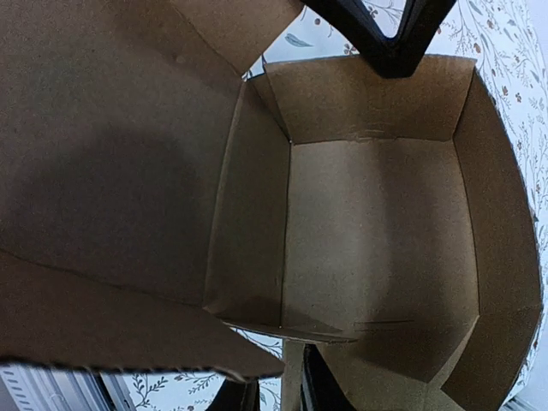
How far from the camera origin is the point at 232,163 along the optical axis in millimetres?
118

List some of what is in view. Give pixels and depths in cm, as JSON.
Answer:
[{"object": "open paper box", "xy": [377, 223], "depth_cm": 14.0}]

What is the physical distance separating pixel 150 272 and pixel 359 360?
0.333 feet

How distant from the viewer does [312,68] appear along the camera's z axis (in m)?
0.122

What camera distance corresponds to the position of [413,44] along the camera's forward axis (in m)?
0.093

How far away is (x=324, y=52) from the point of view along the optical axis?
0.802ft

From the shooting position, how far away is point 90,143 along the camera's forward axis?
6.5 centimetres

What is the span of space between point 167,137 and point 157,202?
0.071 ft

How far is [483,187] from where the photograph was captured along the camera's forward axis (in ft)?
0.357

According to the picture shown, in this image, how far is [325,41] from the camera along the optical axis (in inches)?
9.59

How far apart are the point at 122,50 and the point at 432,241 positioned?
0.150m

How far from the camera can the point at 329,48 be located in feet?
0.803

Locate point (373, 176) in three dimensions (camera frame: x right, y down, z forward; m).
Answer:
(0.053, -0.014, 0.150)

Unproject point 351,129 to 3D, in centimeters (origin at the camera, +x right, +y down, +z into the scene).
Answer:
(4.2, -4.1, 15.5)

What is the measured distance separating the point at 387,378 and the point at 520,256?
0.080m

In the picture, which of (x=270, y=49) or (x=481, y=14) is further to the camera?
(x=481, y=14)

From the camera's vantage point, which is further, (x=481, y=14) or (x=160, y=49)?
(x=481, y=14)
